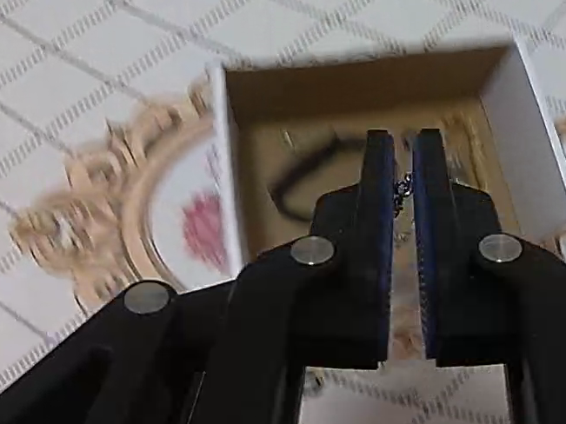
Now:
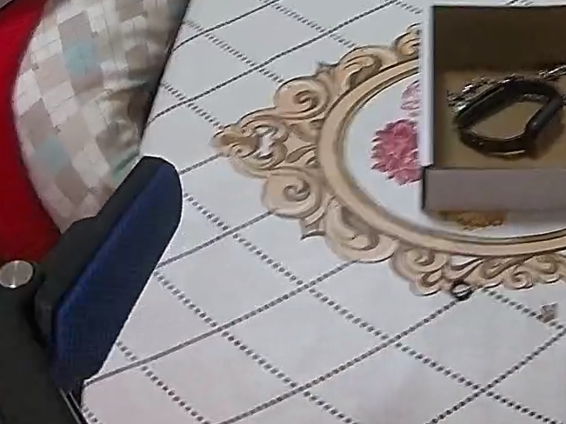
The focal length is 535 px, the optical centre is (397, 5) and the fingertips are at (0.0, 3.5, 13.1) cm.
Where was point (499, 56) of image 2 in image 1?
[314, 106]
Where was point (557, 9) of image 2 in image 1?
[379, 57]
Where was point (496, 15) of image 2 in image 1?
[303, 73]
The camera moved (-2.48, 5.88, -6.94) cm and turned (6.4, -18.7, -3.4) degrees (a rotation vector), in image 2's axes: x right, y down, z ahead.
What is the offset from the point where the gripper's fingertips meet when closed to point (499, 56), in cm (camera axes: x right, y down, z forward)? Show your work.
Same point in image 1: (314, 106)
Lens distortion: small
Without the rotation = (314, 106) rotated by (-6.4, 18.7, 3.4) degrees = (483, 170)
Parallax in y = 170 − 56 = 114 px
Pixels from centre = 170 − 5 = 165 px
Depth = (focal length × move down − pixels from centre × move ahead) / parallax = (535 × 5.88 − 165 × (-6.94)) / 114 = (3145.8 − (-1145.1)) / 114 = 4290.9 / 114 = 37.6 cm
Right of the camera ≈ 7.3 cm
Down from the camera ≈ 3.7 cm
From the fingertips = (right, down, depth) − fingertips = (7.3, 3.7, 37.6) − (0.0, 3.5, 13.1) = (7.3, 0.2, 24.5) cm
Would the fingertips close on that exact spot? no
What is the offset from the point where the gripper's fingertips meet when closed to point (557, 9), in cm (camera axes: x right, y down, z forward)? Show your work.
Same point in image 1: (379, 57)
Lens distortion: small
Without the rotation = (379, 57) rotated by (-6.4, 18.7, 3.4) degrees = (554, 127)
Parallax in y = 127 − 9 = 118 px
Pixels from centre = 127 − 5 = 122 px
Depth = (focal length × move down − pixels from centre × move ahead) / parallax = (535 × 5.88 − 122 × (-6.94)) / 118 = (3145.8 − (-846.68)) / 118 = 3992.48 / 118 = 33.8 cm
Right of the camera ≈ 10.5 cm
Down from the camera ≈ 0.3 cm
From the fingertips = (right, down, depth) − fingertips = (10.5, 0.3, 33.8) − (0.0, 3.5, 13.1) = (10.5, -3.2, 20.7) cm
Would the fingertips close on that exact spot? no
